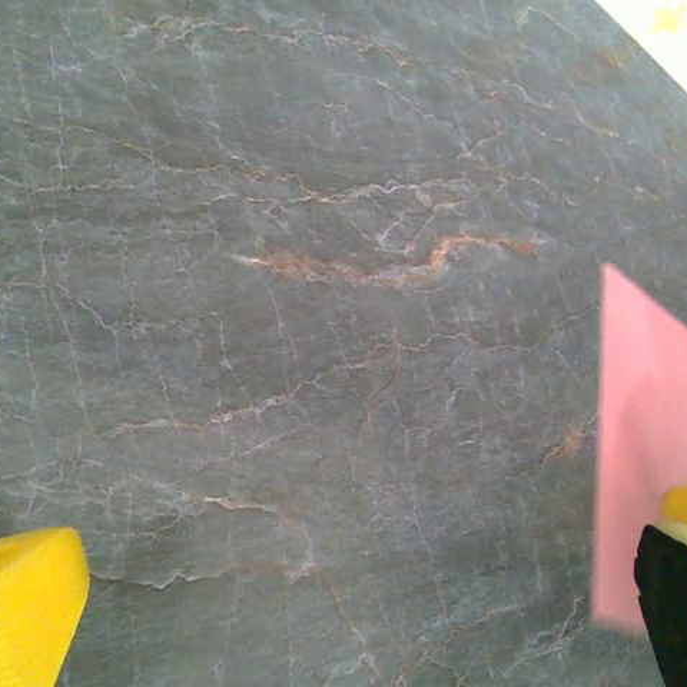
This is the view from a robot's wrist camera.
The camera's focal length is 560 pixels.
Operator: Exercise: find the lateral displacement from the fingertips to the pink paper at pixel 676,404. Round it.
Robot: right 20 centimetres
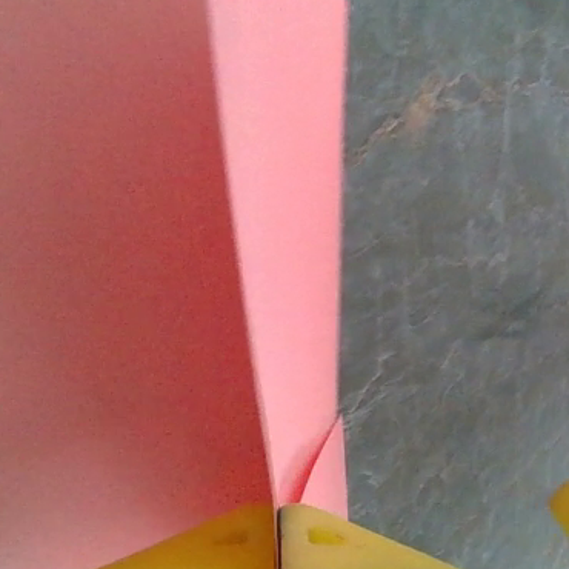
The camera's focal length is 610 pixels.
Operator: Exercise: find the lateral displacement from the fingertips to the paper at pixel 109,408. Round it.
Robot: left 3 centimetres
